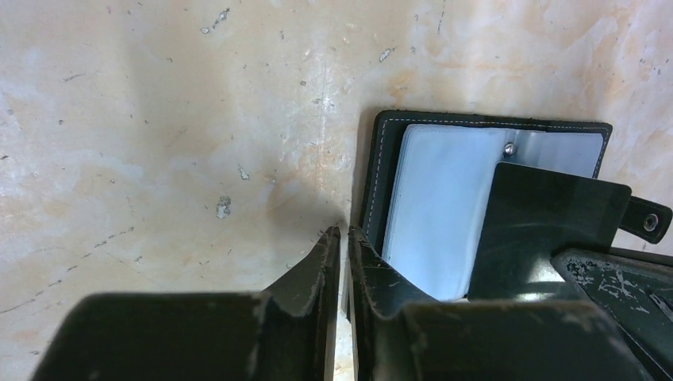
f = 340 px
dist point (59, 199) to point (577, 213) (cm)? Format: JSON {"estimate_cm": 20.3}
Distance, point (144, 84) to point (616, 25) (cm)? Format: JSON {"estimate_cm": 22.1}
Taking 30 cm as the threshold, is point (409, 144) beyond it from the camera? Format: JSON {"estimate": false}
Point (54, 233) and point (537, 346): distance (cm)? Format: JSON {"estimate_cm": 13.8}
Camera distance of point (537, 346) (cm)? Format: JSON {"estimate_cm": 3.0}
